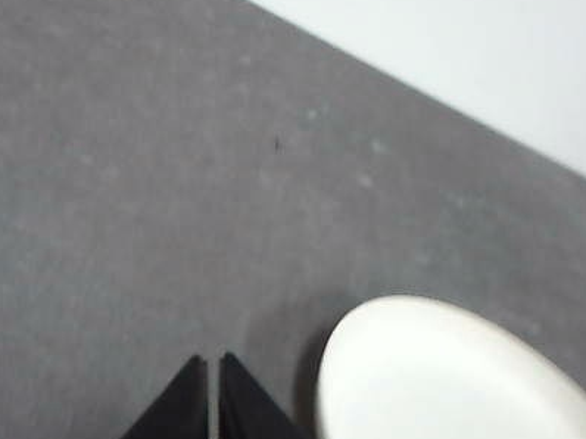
My fingers reach the white plate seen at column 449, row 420 once I move 5 inches right, 6 inches down and 7 inches forward.
